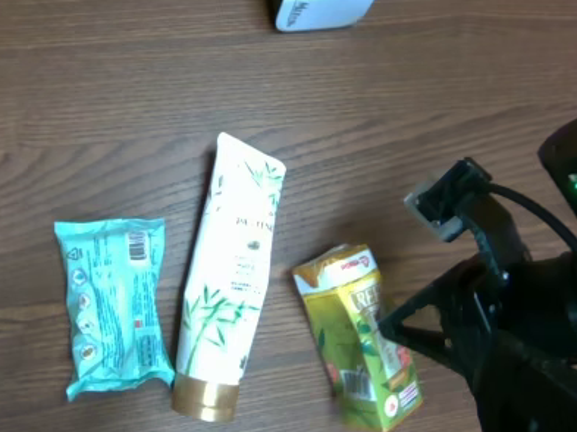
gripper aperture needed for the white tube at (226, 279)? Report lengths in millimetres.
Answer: 60 millimetres
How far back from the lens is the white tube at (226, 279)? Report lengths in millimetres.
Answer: 365 millimetres
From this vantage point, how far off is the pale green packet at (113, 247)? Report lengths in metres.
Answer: 0.366 metres
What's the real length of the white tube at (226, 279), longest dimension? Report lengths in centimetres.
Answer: 20.8 centimetres
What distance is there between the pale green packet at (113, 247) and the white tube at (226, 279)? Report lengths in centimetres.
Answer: 9.0 centimetres
